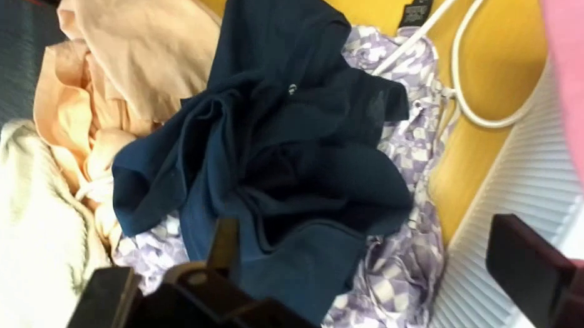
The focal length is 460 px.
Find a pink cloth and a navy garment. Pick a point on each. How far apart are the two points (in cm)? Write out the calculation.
Pink cloth: at (133, 61), depth ≈ 38.2 cm
Navy garment: at (263, 158), depth ≈ 31.5 cm
Difference in the image plane ≈ 14.0 cm
Depth difference = 38.2 − 31.5 = 6.7 cm
Straight-line distance = √(difference in the image plane² + depth difference²) = √(14.0² + 6.7²) = 15.5 cm
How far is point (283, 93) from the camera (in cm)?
33.5
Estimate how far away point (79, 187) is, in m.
0.410
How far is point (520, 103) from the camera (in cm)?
38.5
